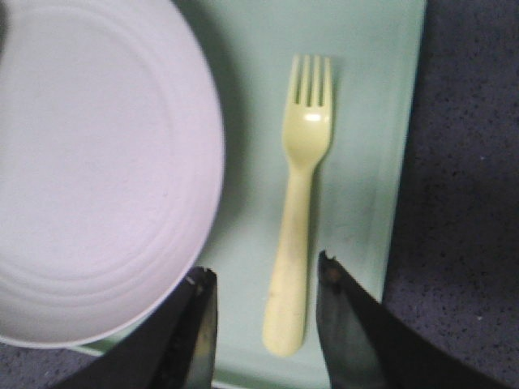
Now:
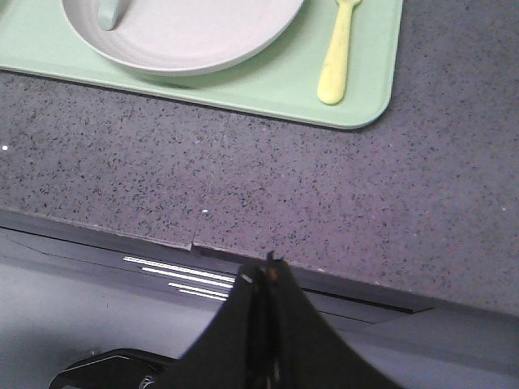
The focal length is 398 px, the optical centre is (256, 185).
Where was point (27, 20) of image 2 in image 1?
out of view
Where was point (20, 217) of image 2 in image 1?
out of view
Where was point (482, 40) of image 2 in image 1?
out of view
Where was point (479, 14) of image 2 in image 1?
out of view
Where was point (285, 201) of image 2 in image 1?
out of view
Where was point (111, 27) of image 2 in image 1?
out of view
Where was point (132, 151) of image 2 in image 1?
out of view
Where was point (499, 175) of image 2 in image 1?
out of view
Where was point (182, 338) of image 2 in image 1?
hidden
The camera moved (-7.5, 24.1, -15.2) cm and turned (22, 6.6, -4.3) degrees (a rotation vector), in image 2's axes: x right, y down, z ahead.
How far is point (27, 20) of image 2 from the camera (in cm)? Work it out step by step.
In image 1: out of view, so can't triangulate
Depth by eye ≈ 38.1 cm
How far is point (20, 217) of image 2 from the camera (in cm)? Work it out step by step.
In image 1: out of view, so can't triangulate
Depth by eye ≈ 32.2 cm
